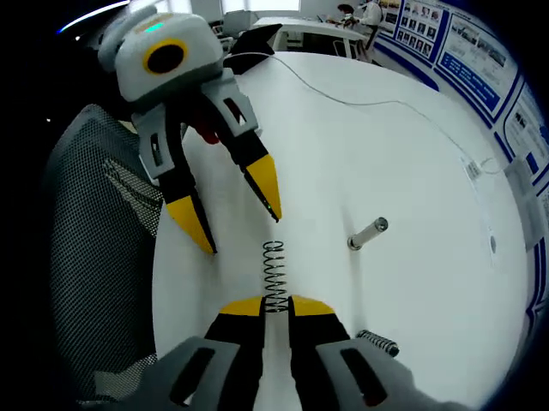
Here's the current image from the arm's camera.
the spot at pixel (287, 291) depth (from camera) (cm)	15.7
the spot at pixel (314, 130) distance to camera (cm)	24.5
viewer distance to the spot at pixel (322, 179) (cm)	20.8
the spot at pixel (268, 354) depth estimate (cm)	13.0
